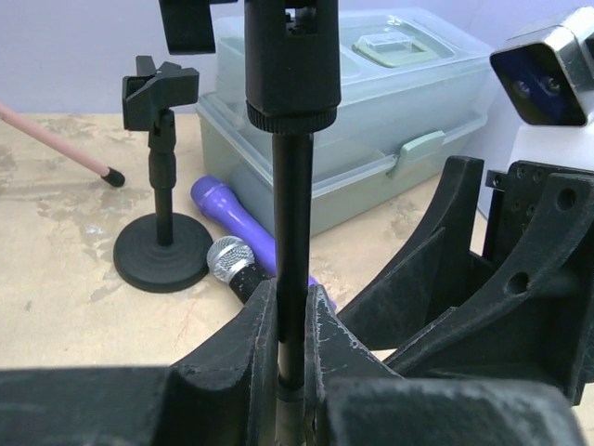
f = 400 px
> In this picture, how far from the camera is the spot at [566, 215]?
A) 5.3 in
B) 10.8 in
A
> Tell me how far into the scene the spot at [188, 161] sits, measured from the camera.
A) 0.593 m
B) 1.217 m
A
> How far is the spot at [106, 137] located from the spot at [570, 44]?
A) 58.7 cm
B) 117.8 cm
A
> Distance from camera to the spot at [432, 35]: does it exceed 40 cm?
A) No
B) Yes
B
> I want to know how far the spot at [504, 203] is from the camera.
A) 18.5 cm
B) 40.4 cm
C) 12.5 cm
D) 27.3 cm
A
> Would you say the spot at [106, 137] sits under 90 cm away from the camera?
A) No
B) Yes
B
